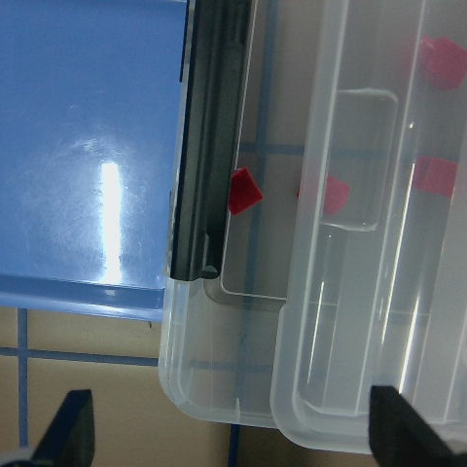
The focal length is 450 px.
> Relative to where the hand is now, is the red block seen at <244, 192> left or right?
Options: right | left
right
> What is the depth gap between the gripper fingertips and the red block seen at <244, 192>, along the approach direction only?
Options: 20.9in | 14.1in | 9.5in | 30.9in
9.5in
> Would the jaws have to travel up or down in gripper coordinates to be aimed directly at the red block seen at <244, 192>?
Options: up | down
up
